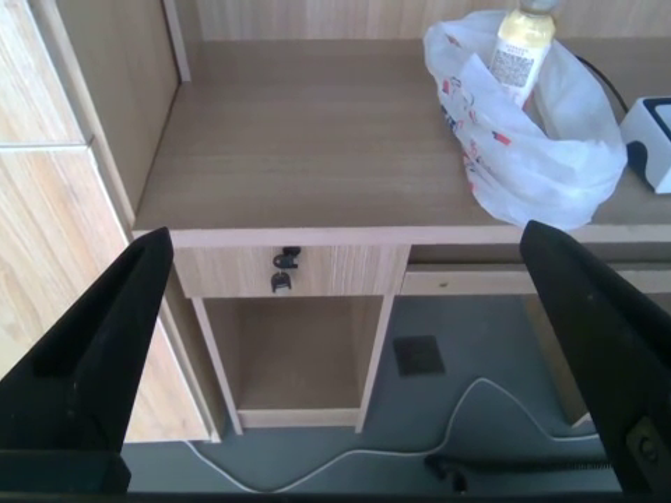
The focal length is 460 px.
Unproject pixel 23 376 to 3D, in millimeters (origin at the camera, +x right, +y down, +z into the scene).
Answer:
(-55, 22, 75)

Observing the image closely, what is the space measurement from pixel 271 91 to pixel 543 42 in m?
0.359

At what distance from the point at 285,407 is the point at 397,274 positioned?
551 millimetres

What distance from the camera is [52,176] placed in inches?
16.90

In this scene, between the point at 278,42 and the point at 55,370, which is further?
the point at 278,42

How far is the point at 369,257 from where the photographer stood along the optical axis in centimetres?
57.1

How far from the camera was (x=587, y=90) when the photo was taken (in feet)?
2.023

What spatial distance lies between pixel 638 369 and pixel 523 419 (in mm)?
1177

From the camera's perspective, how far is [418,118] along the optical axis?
64.8 cm

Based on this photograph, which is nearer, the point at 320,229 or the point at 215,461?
the point at 320,229

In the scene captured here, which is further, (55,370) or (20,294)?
(20,294)

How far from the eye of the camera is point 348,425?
1.082m

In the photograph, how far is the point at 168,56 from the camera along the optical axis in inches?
25.06

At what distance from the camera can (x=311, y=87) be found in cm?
68.6

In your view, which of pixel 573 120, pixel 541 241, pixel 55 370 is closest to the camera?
pixel 55 370

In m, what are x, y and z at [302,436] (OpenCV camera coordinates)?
(-0.079, 0.437, 1.061)

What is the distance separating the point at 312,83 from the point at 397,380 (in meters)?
0.774

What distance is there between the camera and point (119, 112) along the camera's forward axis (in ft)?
1.503

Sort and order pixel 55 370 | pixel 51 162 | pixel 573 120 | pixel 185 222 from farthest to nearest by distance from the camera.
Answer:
1. pixel 573 120
2. pixel 185 222
3. pixel 51 162
4. pixel 55 370

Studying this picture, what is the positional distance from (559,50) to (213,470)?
3.351ft

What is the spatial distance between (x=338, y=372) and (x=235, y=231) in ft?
2.143

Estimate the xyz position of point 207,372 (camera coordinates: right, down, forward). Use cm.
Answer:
(-25.3, 23.9, 87.8)

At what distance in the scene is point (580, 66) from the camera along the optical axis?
0.624m
